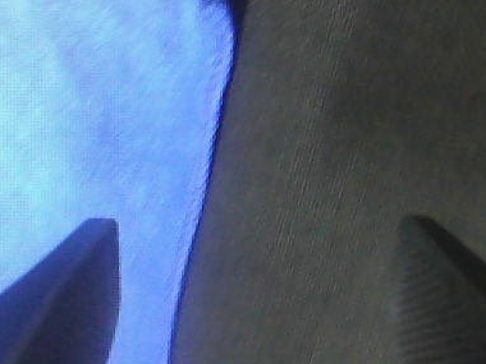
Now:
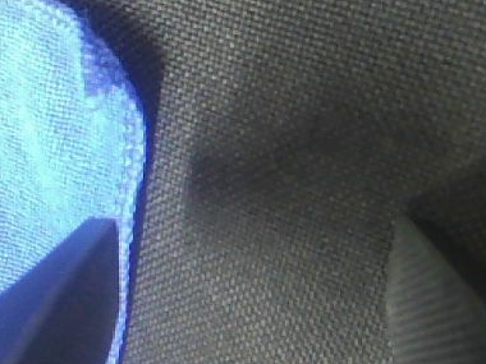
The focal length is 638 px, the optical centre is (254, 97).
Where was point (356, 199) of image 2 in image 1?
[376, 89]
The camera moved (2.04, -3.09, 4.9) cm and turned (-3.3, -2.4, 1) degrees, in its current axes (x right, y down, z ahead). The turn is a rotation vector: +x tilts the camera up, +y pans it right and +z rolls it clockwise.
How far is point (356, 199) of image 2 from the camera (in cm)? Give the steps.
In image 1: (376, 89)
Lens distortion: small
With the camera's turn undone = (376, 89) rotated by (3.3, 2.4, -1) degrees = (404, 50)
Disparity in y = 50 − 199 = -149 px
Pixels from centre = 50 − 97 = -47 px
Depth = (focal length × move down − pixels from centre × move ahead) / disparity = (638 × (-3.09) − (-47) × 4.9) / (-149) = (-1971.42 − (-230.3)) / (-149) = -1741.12 / (-149) = 11.7 cm
